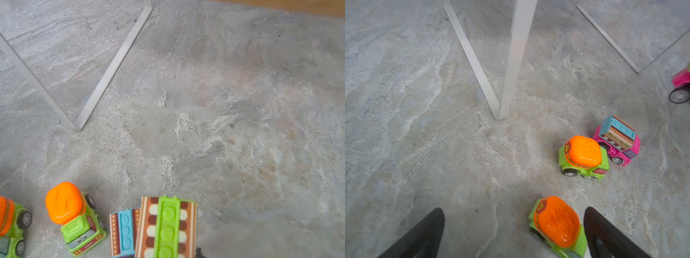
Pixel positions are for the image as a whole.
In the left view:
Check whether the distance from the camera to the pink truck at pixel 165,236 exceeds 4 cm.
yes
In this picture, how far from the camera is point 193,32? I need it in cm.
approximately 30.3 cm
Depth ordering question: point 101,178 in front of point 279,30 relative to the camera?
yes
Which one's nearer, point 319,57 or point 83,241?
point 83,241
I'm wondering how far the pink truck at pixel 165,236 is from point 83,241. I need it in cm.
approximately 10.7 cm
